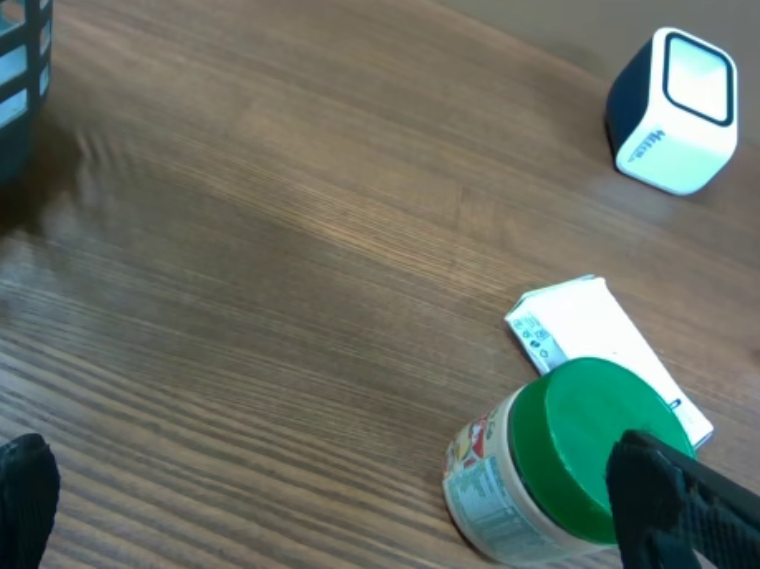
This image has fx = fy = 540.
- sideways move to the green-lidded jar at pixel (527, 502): Right 7.1 cm.
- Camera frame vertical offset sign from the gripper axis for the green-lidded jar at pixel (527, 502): Down.
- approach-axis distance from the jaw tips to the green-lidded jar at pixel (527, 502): 6.9 cm.
